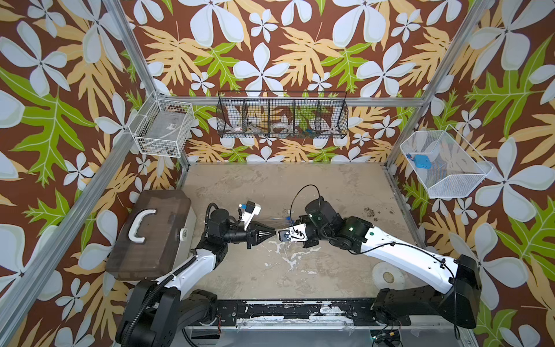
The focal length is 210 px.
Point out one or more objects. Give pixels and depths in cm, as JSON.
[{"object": "blue object in basket", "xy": [421, 161], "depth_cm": 87.1}, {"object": "black base rail", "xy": [237, 312], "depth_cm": 76.0}, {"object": "black wire basket", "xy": [244, 114], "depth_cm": 98.8}, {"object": "white wire basket", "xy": [162, 127], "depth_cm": 87.2}, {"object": "white mesh basket", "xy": [448, 166], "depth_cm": 82.3}, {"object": "brown plastic case", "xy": [155, 222], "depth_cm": 77.8}]
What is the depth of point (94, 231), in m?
0.632
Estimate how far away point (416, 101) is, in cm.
95.7
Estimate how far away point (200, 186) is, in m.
1.136
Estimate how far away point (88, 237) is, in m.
0.616
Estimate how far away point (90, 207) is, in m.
0.578
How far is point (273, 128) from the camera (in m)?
0.991
